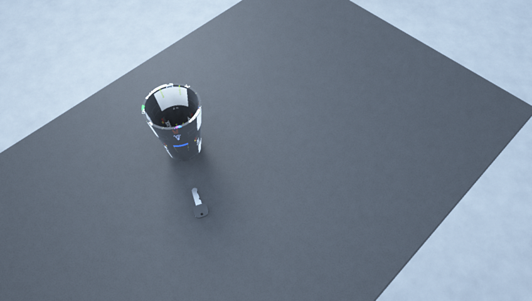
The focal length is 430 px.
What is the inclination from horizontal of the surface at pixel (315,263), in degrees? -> 0
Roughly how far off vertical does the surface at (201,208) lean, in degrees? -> 90
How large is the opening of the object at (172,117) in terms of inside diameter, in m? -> 0.08
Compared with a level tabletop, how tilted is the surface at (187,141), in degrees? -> 82
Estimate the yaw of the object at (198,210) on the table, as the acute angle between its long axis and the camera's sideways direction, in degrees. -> 70
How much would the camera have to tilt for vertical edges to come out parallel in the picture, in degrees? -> 57
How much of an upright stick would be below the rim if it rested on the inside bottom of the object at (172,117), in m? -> 0.10
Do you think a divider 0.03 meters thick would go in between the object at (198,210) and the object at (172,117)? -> yes
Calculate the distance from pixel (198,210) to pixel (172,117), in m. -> 0.15
